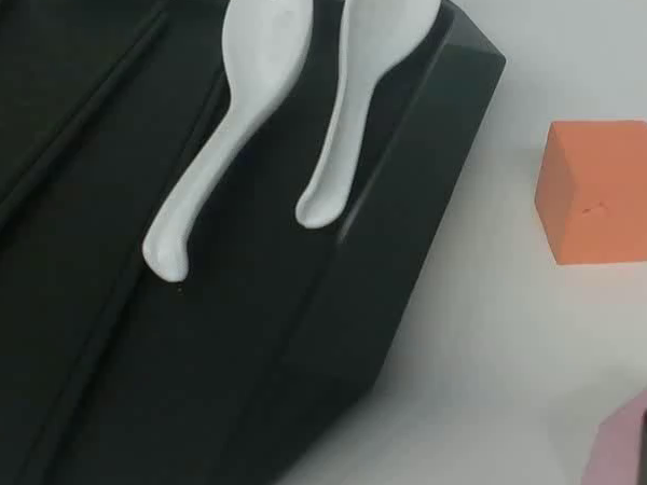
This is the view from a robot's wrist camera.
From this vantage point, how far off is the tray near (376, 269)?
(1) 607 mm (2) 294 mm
(2)
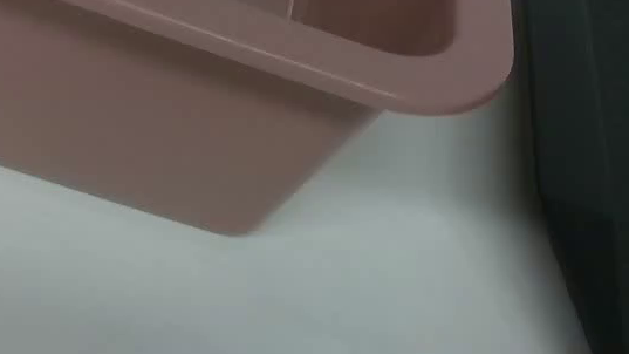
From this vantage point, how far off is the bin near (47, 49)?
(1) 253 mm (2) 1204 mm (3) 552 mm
(1)
